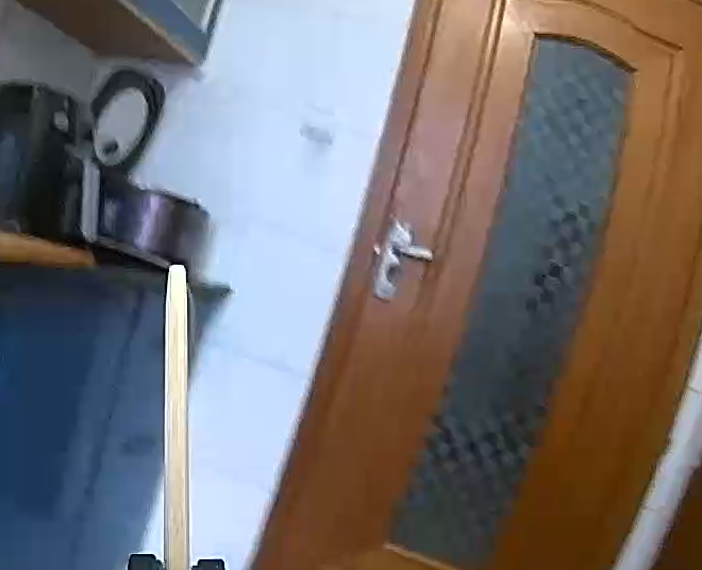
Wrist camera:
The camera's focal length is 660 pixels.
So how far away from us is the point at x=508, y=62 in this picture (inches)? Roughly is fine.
59 inches

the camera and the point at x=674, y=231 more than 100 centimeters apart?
Yes

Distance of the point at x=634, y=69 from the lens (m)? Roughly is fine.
1.47 meters

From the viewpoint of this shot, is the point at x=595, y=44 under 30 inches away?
No

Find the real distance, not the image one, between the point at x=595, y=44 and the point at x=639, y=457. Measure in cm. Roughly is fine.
98 centimeters

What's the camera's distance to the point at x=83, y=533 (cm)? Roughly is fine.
119 centimeters

